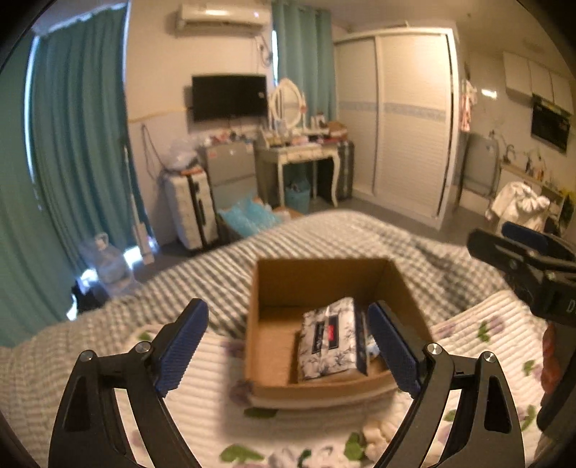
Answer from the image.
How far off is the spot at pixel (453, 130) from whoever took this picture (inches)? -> Roughly 54.3 inches
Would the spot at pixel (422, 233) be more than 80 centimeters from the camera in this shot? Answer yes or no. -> Yes
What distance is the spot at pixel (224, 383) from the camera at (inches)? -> Roughly 9.9 inches
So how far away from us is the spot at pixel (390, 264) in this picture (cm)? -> Roughly 33.0 centimeters
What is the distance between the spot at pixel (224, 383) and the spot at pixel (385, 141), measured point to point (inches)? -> Roughly 96.0 inches
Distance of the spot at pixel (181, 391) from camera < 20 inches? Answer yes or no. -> Yes
